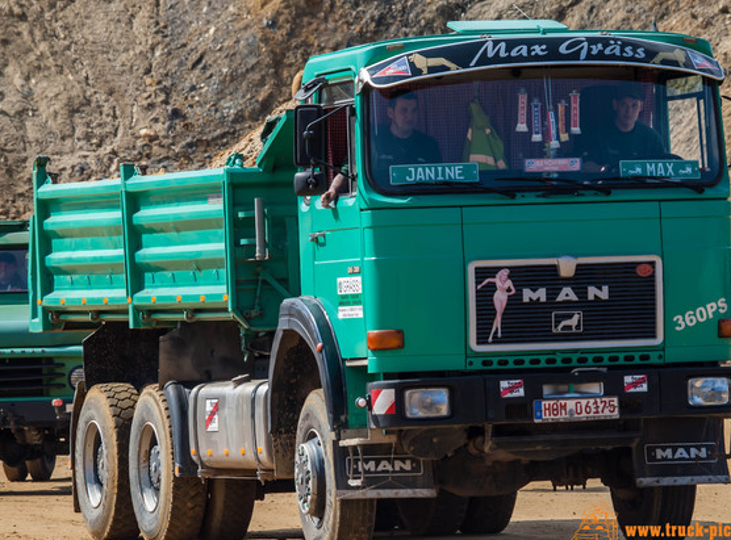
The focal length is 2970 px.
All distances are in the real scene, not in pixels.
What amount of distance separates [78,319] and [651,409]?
9.42 m

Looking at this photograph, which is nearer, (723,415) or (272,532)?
(723,415)

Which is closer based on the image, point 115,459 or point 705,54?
point 705,54

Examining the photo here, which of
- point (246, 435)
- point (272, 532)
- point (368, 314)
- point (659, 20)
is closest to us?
point (368, 314)

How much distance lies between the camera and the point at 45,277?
26845 mm

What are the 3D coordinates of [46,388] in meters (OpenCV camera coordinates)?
(-3.62, 1.34, 33.68)

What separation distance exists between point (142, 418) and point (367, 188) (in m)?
6.79

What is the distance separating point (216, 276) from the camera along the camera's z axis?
2201cm

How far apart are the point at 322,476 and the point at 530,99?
113 inches

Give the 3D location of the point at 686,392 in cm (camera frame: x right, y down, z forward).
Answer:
(197, 75, 1815)

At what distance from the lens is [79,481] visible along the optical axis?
26448mm

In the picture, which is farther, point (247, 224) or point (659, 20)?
point (659, 20)

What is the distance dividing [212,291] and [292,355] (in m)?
1.93

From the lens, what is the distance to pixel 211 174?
21949 millimetres

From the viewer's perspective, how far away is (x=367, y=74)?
18.0 metres

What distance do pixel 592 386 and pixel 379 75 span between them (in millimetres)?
2286

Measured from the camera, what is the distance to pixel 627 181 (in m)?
18.2

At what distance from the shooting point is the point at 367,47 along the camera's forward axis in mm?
18325

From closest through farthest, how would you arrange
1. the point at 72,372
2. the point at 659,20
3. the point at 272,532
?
the point at 272,532 < the point at 72,372 < the point at 659,20

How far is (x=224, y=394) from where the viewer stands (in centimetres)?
2232

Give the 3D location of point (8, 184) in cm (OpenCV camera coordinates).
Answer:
(-844, -202, 7008)

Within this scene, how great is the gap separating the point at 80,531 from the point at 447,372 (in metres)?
9.06

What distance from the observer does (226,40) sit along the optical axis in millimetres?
73468
